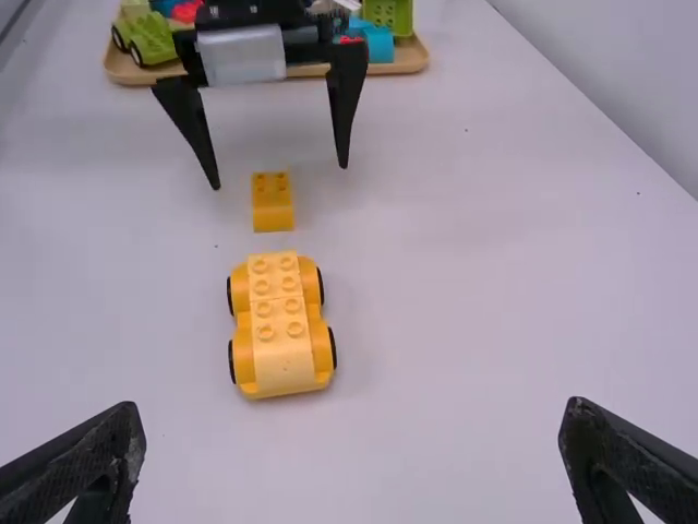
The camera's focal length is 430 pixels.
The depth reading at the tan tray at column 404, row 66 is 19.8in.
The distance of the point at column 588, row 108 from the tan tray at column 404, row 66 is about 8.7in.
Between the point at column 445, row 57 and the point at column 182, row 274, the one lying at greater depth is the point at column 445, row 57.
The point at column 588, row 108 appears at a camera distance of 19.5in.
